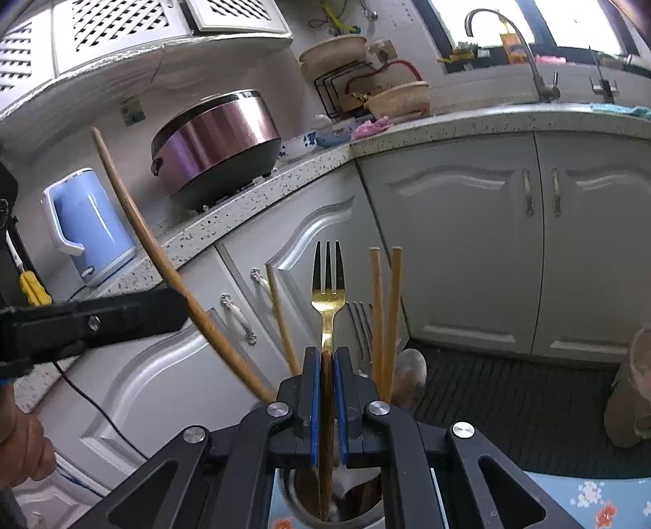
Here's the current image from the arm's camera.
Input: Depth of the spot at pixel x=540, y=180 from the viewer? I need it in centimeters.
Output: approx. 41.8cm
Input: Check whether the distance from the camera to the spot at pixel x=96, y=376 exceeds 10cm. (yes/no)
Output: yes
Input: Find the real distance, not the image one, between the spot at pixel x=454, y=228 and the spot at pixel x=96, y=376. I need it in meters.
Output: approx. 0.779m
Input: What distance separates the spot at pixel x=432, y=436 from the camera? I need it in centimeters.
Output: approx. 6.3cm
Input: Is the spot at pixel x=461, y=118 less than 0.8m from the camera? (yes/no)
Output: yes
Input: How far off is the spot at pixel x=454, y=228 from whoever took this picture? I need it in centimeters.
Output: approx. 62.1cm
